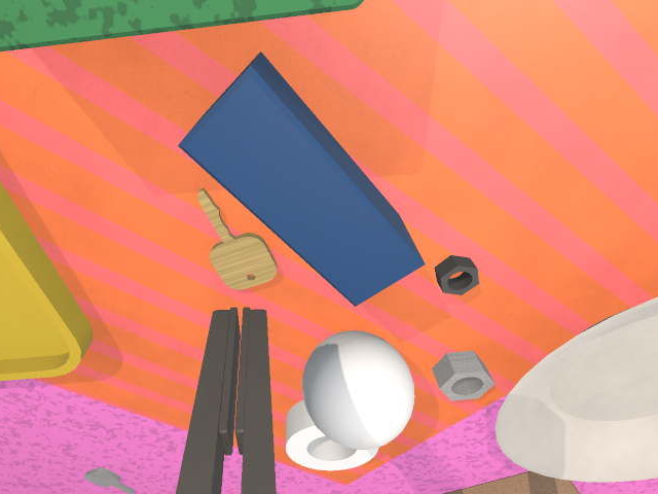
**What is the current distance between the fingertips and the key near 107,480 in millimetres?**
280 millimetres.

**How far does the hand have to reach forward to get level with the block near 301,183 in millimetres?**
17 millimetres.

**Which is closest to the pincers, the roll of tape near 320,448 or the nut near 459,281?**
The nut.

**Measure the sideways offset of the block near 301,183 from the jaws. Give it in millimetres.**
20 millimetres to the right.

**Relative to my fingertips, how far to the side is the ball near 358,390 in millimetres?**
46 millimetres to the right.

